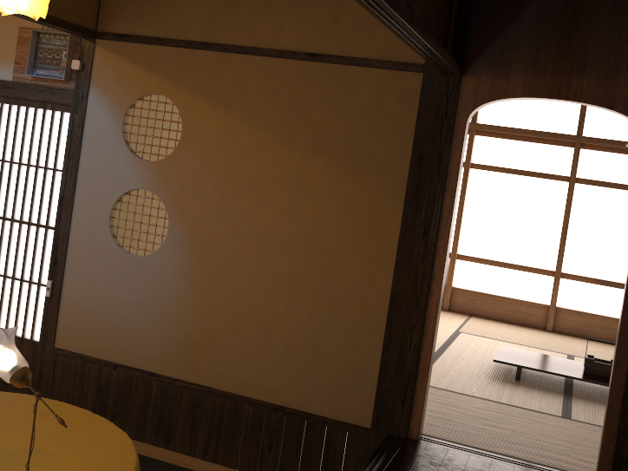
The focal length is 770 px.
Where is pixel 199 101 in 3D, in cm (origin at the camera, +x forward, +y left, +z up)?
(464, 70, 81)

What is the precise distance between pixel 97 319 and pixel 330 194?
174 cm

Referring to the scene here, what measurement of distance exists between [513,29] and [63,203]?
9.79ft

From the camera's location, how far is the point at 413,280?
4251mm

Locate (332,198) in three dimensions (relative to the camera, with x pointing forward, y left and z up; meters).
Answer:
(4.39, -0.11, 0.21)

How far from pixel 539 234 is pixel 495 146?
1.56 metres

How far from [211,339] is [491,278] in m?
8.29

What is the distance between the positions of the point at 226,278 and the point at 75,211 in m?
1.14

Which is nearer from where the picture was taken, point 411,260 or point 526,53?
point 526,53

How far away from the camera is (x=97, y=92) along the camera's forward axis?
4.87 metres

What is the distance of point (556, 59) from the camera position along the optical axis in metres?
3.94

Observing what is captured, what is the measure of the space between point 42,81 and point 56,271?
1.24 m

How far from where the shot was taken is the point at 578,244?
1190cm

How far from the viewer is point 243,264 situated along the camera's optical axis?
4.59 meters

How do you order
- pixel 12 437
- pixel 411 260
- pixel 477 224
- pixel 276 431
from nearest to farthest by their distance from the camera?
pixel 12 437
pixel 411 260
pixel 276 431
pixel 477 224

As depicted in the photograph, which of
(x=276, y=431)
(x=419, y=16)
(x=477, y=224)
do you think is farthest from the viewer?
(x=477, y=224)

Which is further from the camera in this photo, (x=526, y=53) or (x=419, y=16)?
(x=526, y=53)

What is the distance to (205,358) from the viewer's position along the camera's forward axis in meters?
4.71

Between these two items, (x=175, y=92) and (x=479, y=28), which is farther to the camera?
(x=175, y=92)

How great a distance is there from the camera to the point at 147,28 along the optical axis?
4.73 m

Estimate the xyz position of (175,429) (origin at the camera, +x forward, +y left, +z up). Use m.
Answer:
(4.79, 0.84, -1.18)

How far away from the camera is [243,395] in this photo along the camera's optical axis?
463cm

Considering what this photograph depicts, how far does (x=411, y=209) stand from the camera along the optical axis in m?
4.23
